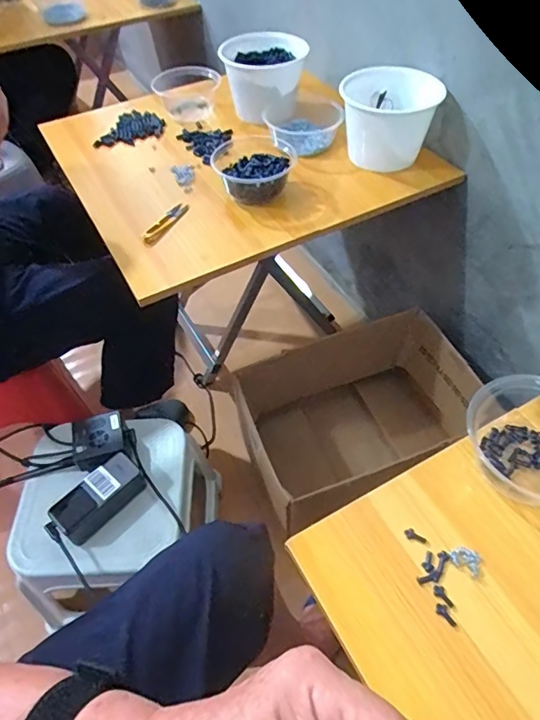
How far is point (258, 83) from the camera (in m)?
0.90
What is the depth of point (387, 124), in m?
0.79
